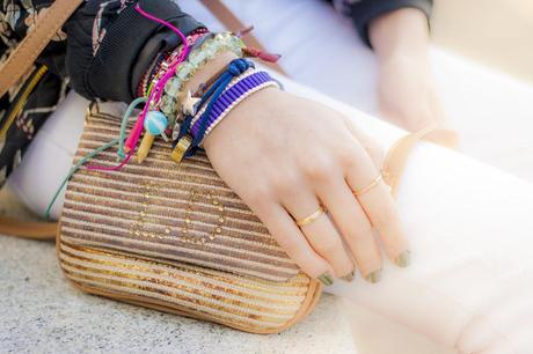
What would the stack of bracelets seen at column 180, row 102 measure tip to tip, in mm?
164
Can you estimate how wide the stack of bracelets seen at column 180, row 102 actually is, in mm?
86
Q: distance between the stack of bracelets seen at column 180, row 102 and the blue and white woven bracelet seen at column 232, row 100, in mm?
34
